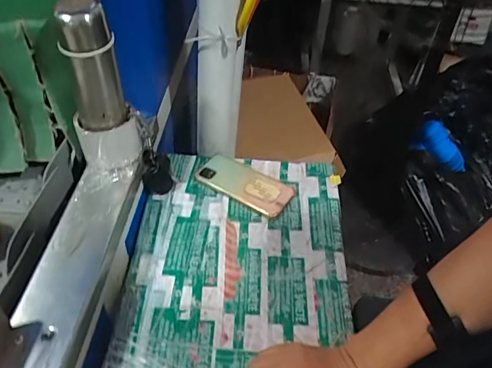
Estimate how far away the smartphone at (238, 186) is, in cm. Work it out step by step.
Edges: (204, 164), (285, 206)
Actual size parallel to the image plane ≈ 15.8 cm
Size in pixels = √((285 − 204)² + (206 − 164)²) = 91 px
Focal length ≈ 440 px
Depth = focal length × actual size ÷ size in pixels = 440 × 15.8 ÷ 91 = 76.4 cm
